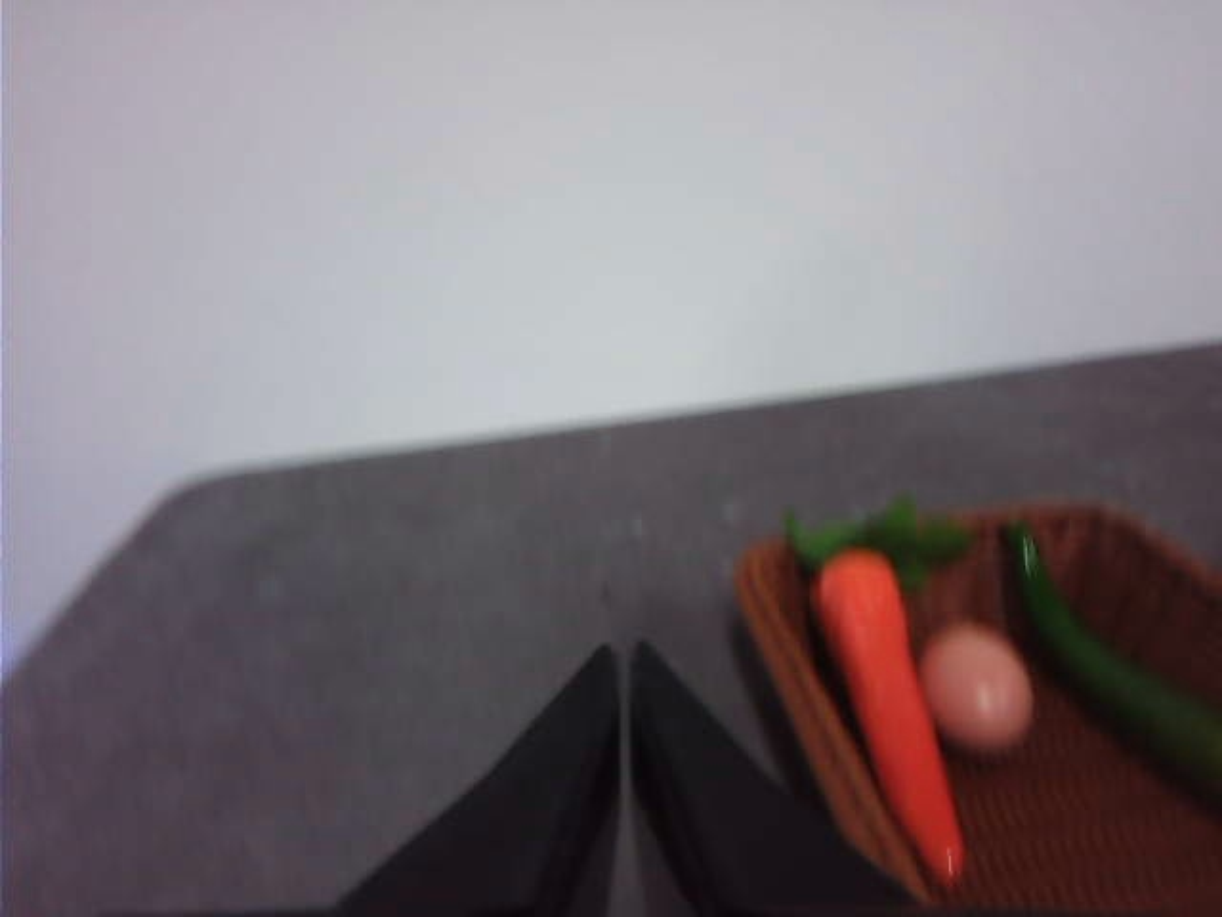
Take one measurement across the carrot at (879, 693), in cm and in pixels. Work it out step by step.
Actual span: about 12.8 cm
Edges: (844, 552), (921, 856)
Span in pixels = sqrt((921 - 844)^2 + (856 - 552)^2) = 314 px
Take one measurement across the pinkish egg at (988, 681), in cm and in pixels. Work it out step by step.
Actual span: about 4.2 cm
Edges: (930, 711), (1023, 665)
Span in pixels = sqrt((1023 - 930)^2 + (711 - 665)^2) = 104 px
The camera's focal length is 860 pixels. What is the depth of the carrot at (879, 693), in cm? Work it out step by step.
Distance from the camera = focal length * actual span / span in pixels = 860 * 12.8 / 314 = 35.1 cm
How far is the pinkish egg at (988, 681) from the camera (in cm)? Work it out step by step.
Distance from the camera = focal length * actual span / span in pixels = 860 * 4.2 / 104 = 34.7 cm
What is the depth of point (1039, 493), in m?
0.58
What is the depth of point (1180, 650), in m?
0.37
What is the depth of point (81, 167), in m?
0.64
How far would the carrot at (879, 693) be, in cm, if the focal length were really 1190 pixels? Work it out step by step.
Distance from the camera = focal length * actual span / span in pixels = 1190 * 12.8 / 314 = 48.5 cm
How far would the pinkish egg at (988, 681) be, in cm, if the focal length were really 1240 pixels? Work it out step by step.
Distance from the camera = focal length * actual span / span in pixels = 1240 * 4.2 / 104 = 50.1 cm
